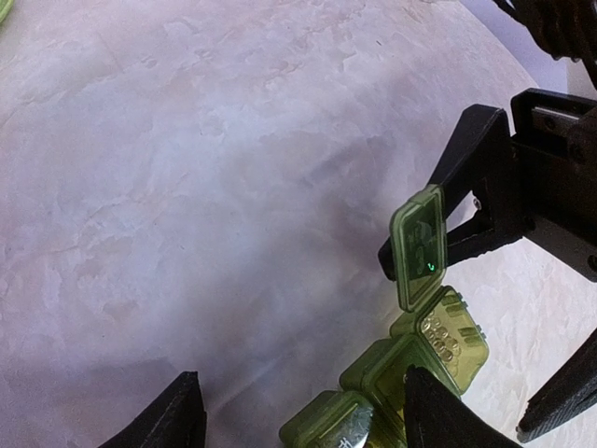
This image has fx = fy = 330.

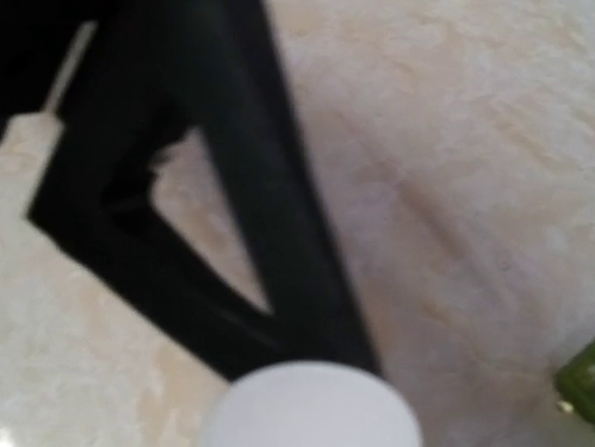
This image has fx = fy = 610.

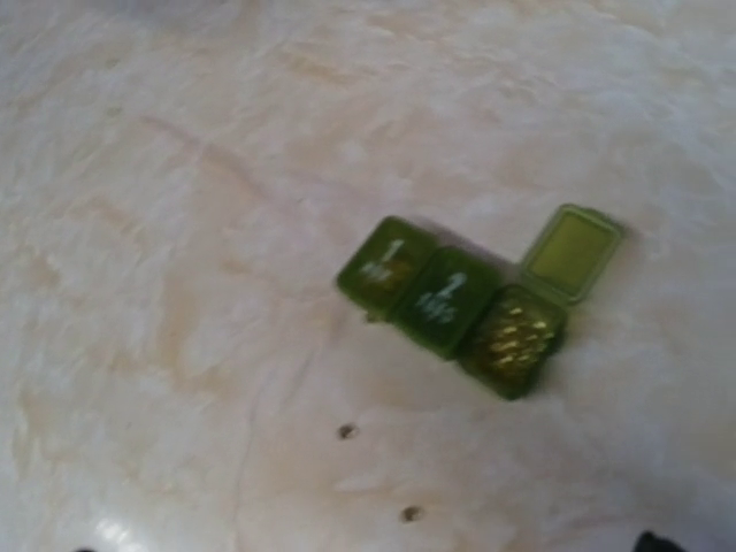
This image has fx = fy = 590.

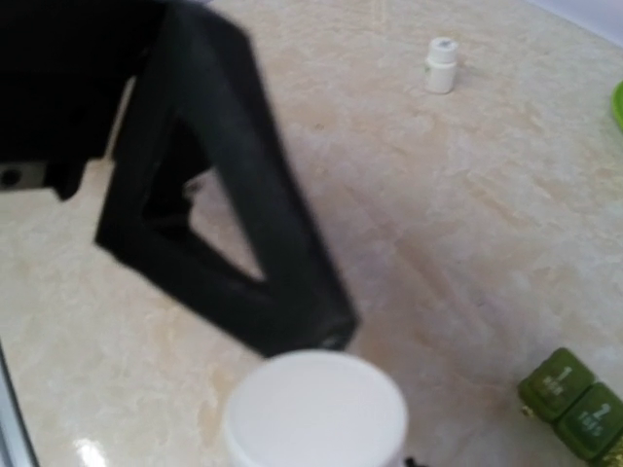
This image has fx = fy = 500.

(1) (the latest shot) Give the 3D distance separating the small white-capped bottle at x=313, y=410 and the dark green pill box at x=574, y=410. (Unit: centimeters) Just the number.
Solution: 24
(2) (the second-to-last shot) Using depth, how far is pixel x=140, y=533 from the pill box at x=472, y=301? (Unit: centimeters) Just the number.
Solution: 17
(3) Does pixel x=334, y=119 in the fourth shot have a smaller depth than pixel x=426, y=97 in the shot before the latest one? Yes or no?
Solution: No
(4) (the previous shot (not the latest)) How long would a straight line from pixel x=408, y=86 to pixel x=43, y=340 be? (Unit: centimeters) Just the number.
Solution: 24
